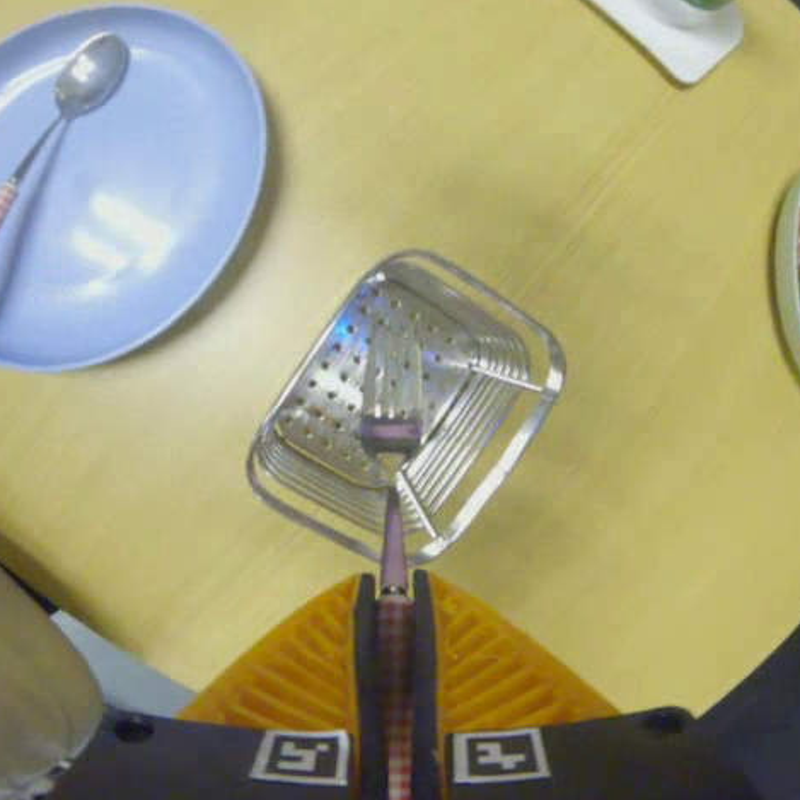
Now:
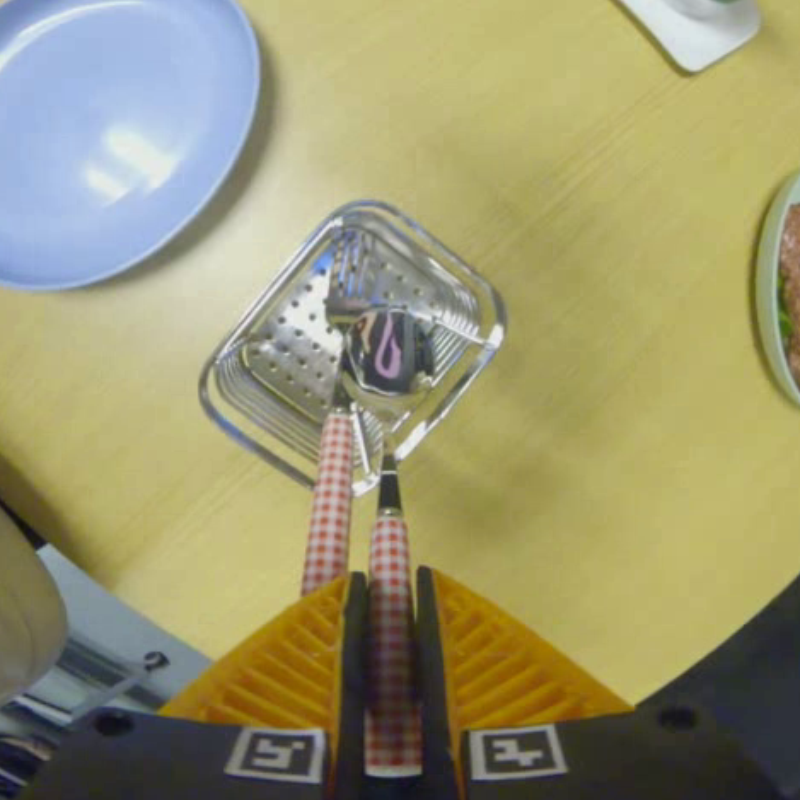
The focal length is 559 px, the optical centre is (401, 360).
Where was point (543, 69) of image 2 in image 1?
[545, 95]
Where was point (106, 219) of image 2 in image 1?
[110, 291]
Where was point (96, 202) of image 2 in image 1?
[97, 273]
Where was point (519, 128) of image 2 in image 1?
[531, 158]
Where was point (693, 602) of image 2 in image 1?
[748, 611]
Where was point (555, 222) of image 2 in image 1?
[578, 251]
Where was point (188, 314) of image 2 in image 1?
[212, 385]
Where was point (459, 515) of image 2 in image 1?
[515, 558]
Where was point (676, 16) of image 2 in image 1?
[664, 28]
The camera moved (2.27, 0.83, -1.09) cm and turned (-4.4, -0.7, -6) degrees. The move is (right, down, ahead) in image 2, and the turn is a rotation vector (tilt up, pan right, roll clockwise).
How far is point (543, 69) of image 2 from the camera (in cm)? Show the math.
In image 1: (545, 95)
Lens distortion: too large to triangulate
Estimated depth ≈ 27.8 cm
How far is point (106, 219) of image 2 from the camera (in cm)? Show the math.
In image 1: (110, 291)
Lens distortion: too large to triangulate
Estimated depth ≈ 26.2 cm
